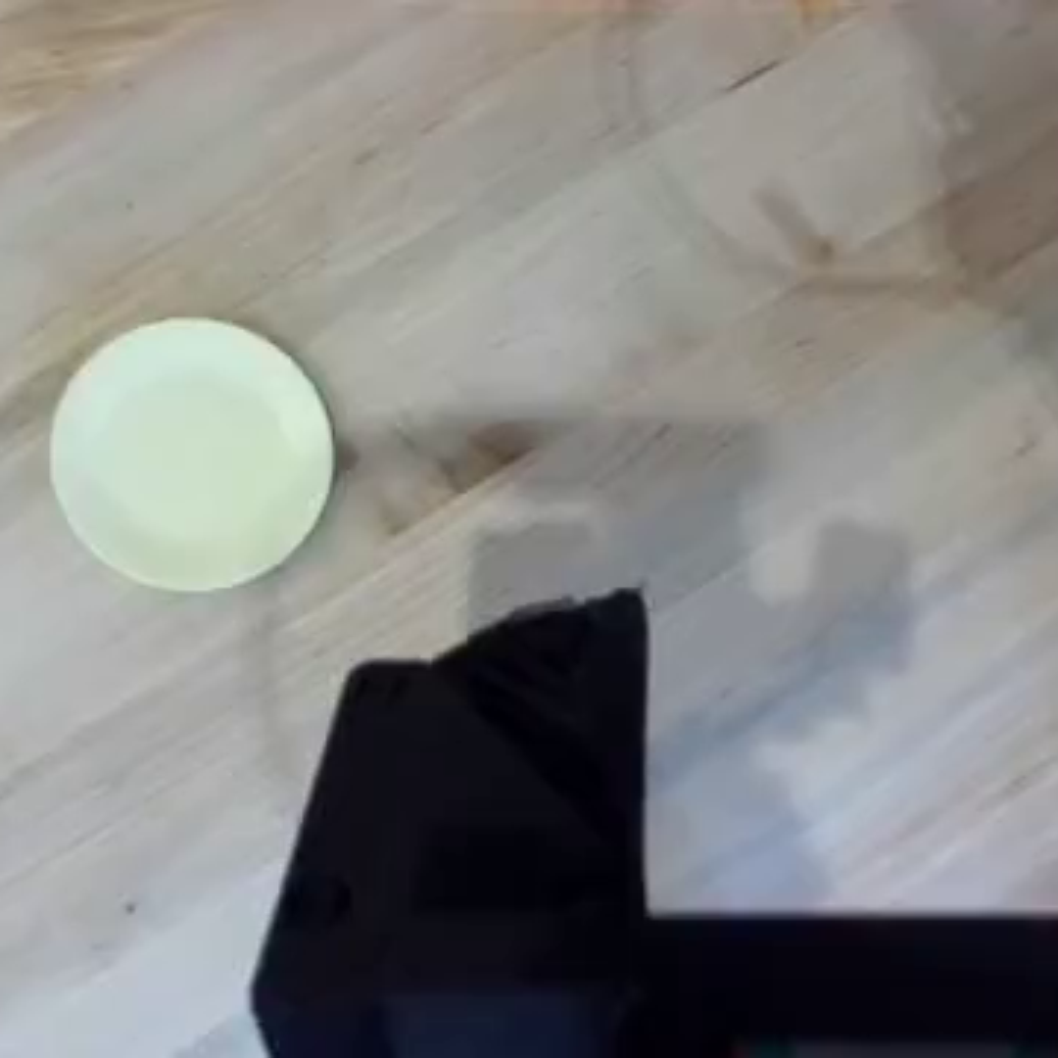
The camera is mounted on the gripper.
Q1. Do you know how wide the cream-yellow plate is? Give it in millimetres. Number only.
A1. 117

